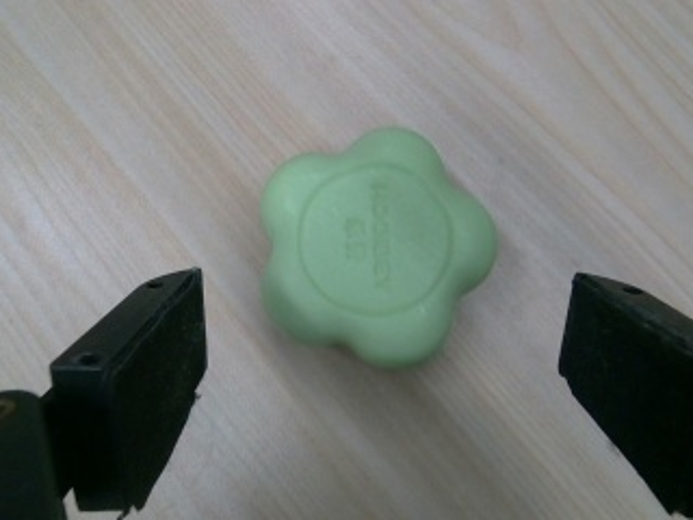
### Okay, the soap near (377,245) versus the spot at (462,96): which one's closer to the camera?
Between the soap near (377,245) and the spot at (462,96), the one more in the foreground is the soap near (377,245).

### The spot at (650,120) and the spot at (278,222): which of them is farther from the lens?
Of the spot at (650,120) and the spot at (278,222), the more remote from the camera is the spot at (650,120).

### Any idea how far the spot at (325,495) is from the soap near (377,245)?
The Euclidean distance from the spot at (325,495) to the soap near (377,245) measures 3.3 inches.

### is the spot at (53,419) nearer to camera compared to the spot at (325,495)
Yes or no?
Yes.

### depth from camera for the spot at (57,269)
The spot at (57,269) appears at a camera distance of 6.0 inches.

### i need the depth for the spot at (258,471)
The distance from the camera to the spot at (258,471) comes out to 5.8 inches.

